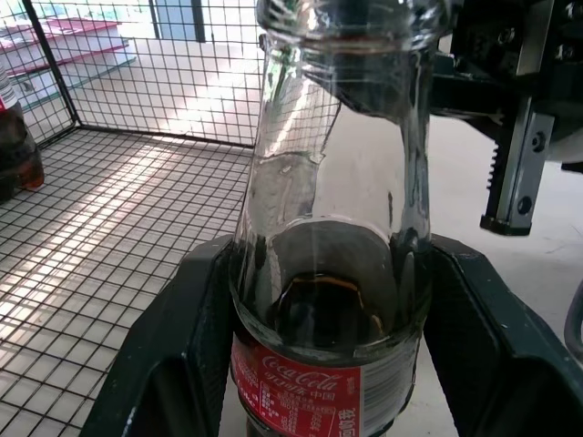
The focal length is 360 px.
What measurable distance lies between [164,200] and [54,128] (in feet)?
0.62

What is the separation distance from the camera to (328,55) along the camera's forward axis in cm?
6.3

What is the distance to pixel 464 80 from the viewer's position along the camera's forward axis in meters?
0.12

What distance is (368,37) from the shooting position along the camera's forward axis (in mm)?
61

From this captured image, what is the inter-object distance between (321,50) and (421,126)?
2.5 centimetres

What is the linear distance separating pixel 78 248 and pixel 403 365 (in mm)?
229

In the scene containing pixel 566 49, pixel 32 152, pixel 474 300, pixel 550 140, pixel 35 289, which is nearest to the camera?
pixel 474 300

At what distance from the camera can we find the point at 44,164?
320 millimetres

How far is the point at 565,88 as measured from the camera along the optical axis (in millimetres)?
96

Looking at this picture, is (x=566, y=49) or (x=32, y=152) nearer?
(x=566, y=49)

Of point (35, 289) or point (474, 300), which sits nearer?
point (474, 300)

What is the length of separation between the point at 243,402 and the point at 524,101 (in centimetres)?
11.5

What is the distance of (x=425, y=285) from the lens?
0.247 ft

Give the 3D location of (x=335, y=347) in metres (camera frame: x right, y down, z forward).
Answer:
(0.009, 0.025, 0.069)

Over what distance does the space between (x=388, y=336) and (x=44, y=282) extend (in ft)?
0.72

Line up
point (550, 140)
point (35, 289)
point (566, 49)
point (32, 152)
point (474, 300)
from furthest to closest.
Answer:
point (32, 152)
point (35, 289)
point (550, 140)
point (566, 49)
point (474, 300)

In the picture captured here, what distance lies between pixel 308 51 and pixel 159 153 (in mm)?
300

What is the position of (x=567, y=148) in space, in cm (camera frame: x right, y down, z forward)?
(9.3, -2.4, 11.9)

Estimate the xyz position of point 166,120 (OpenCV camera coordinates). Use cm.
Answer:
(-13.3, -10.6, 38.7)

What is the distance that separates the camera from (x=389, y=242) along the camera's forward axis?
0.07m

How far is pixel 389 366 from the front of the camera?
7.3 cm

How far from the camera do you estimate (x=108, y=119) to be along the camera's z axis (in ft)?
1.28

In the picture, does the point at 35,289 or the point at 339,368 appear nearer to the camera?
the point at 339,368
